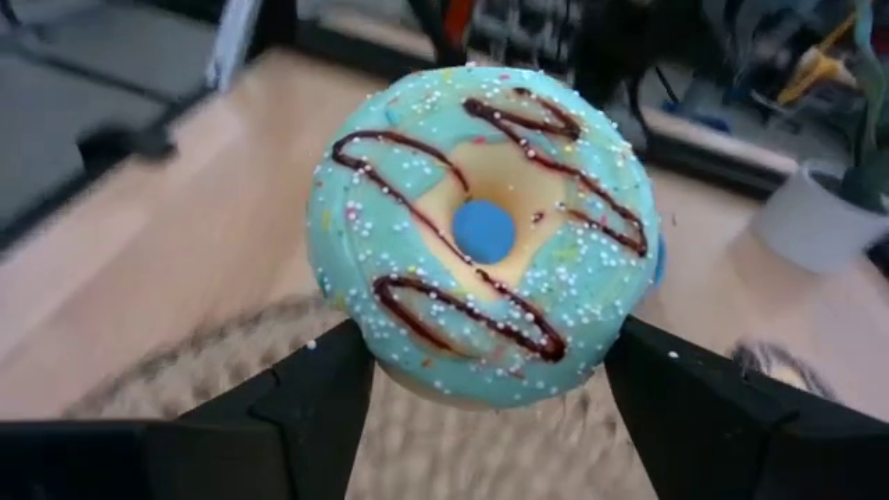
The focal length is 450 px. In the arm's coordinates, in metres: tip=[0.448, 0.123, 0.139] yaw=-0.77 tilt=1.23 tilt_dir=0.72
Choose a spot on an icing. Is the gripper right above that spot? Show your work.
Icing: pixel (497, 331)
Going straight down, the gripper lands at: (490, 329)
Offset right in the image ~ -0.004 m
Offset up in the image ~ -0.015 m
Image right, in the arm's axes = (cos(yaw), sin(yaw)) = (cos(-0.77), sin(-0.77)) = (0.718, -0.696)
Image up, in the arm's axes = (-sin(yaw), cos(yaw)) = (0.696, 0.718)
Move = offset right * image right + offset up * image up = -0.004 * (0.718, -0.696) + (-0.015) * (0.696, 0.718) = (-0.013, -0.008) m
Target = tip + move = (0.448, 0.123) + (-0.013, -0.008) = (0.435, 0.115) m
Length of the move = sqrt((-0.013)**2 + (-0.008)**2) = 0.015 m
Lined up (within 0.02 m)? 0.015 < 0.02, so yes
